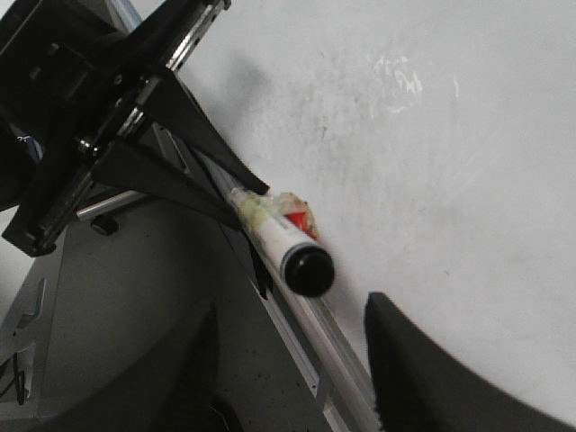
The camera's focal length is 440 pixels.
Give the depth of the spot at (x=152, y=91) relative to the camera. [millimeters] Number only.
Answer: 197
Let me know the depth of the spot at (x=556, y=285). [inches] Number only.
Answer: 7.0
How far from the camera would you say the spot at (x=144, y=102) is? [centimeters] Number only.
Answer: 19.6
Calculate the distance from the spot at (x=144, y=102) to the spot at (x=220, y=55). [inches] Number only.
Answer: 6.2
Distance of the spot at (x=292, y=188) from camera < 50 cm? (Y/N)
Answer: Y
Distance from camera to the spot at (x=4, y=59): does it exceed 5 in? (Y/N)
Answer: Y
